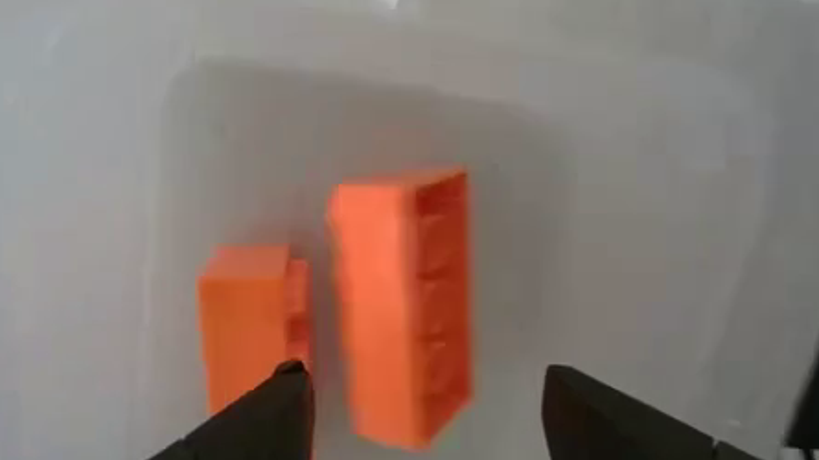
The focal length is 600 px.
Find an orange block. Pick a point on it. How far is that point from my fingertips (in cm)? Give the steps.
Where the fingertips would meet: pixel (432, 389), depth ≈ 11.0 cm
Orange block: pixel (254, 282), depth ≈ 11.7 cm
Forward = object depth - fingertip depth = 11.7 - 11.0 = 0.7 cm
Right of the fingertips ≈ -3.4 cm
Down from the fingertips ≈ -2.0 cm
Total distance = sqrt(forward^2 + right^2 + down^2) = sqrt(0.7^2 + (-3.4)^2 + (-2.0)^2) = 4.0 cm
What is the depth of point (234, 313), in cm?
11.9
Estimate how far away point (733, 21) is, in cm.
14.9
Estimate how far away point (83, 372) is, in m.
0.17
